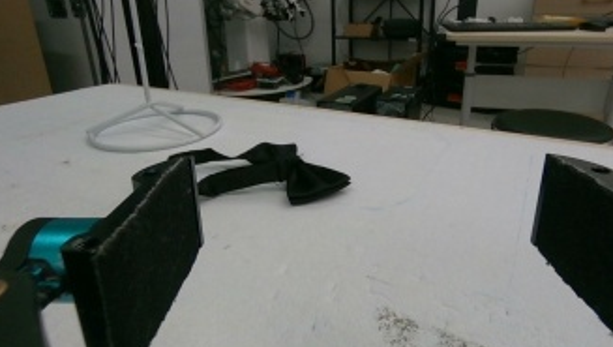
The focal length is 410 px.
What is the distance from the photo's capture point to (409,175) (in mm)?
321

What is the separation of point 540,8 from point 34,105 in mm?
2328

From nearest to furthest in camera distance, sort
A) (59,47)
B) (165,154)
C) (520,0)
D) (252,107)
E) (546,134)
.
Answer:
(165,154)
(252,107)
(546,134)
(59,47)
(520,0)

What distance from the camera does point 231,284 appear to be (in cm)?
21.1

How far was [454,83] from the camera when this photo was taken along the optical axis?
2.702 m

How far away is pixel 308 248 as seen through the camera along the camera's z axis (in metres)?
0.237

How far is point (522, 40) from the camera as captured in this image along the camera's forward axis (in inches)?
49.14

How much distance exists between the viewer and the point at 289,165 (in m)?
0.313

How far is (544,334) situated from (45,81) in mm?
2207

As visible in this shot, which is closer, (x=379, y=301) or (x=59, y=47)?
(x=379, y=301)

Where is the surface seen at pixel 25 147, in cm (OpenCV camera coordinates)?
(-28.4, -2.7, 42.2)

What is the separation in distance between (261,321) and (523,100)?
6.036ft

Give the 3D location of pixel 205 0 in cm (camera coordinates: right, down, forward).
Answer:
(-67.3, -115.3, 270.7)

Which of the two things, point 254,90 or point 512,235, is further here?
point 254,90

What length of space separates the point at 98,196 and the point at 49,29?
2.282m

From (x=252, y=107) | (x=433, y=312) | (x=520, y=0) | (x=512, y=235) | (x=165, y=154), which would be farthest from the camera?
(x=520, y=0)

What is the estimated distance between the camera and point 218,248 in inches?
9.49

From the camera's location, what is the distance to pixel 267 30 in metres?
3.166

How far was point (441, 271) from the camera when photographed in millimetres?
212

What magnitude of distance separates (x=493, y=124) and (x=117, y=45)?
1.361 metres

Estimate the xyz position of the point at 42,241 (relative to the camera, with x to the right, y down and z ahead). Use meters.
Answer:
(-0.043, 0.011, 0.068)

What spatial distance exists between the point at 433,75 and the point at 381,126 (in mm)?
2512

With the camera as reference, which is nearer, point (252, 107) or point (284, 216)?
point (284, 216)
